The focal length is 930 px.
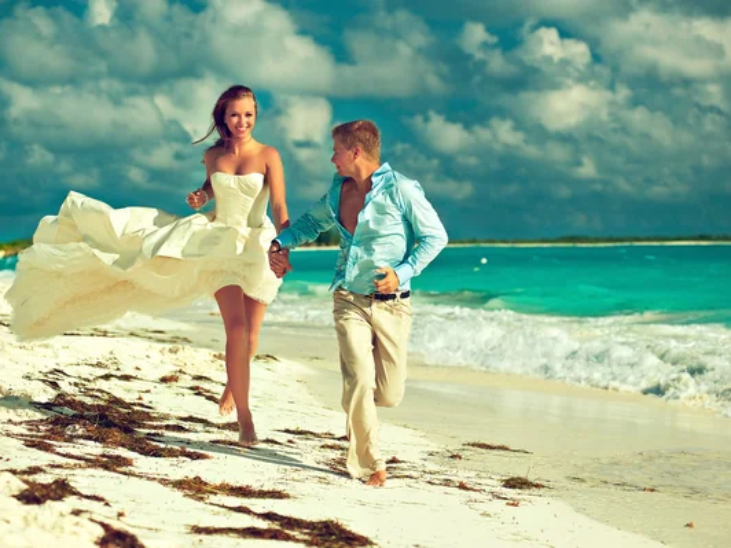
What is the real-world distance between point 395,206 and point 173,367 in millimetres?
5219

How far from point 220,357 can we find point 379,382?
614 cm

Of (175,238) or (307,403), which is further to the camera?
(307,403)

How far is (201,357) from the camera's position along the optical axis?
37.2 feet

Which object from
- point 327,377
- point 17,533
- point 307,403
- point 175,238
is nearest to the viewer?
point 17,533

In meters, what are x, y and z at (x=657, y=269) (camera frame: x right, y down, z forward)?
(16.54, -0.23, 52.64)

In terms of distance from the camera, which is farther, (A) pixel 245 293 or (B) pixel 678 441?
(B) pixel 678 441

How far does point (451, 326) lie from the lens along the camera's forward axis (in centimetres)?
1885

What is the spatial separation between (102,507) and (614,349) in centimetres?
1183

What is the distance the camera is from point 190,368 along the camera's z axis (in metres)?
10.3

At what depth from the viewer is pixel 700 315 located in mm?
24573

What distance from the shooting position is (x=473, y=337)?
17.5 m

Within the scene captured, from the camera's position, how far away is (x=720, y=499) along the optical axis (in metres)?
6.40

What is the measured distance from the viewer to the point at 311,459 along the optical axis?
6.40m

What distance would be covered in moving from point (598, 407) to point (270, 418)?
15.4 ft

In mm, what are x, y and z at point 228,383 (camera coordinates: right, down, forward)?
(-1044, 840, 7087)

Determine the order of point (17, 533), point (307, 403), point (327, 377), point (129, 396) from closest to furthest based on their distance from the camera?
point (17, 533) < point (129, 396) < point (307, 403) < point (327, 377)

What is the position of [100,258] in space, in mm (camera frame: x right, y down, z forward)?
(-1936, -111, 6787)

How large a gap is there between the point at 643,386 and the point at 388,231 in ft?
27.5

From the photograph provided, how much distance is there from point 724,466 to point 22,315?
5.78m

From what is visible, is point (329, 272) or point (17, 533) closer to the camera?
point (17, 533)

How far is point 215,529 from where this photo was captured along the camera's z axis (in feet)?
13.5

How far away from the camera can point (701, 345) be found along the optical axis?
51.4 feet
